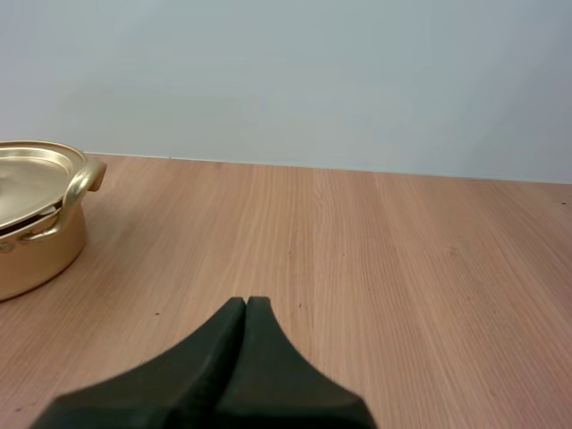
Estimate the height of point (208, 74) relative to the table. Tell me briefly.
Its height is 116 mm.
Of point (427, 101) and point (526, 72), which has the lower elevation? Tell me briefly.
Point (427, 101) is lower.
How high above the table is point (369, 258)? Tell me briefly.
Its height is 0 mm.
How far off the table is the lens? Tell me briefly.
The camera is at 219 mm.
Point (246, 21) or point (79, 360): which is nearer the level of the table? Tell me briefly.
It's point (79, 360).
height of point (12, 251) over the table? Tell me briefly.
Its height is 46 mm.
